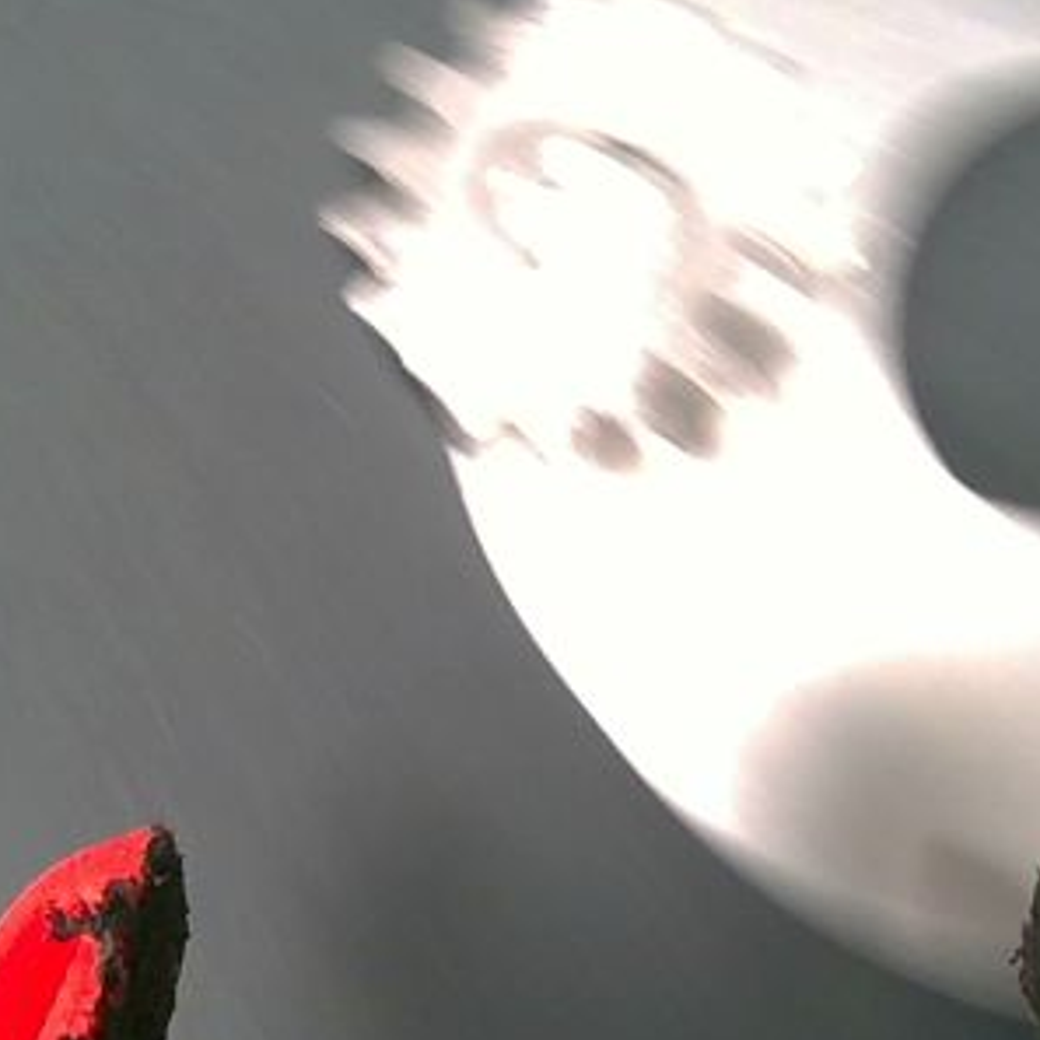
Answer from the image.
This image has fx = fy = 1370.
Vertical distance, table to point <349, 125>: 0.0 in.
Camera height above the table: 5.6 in.
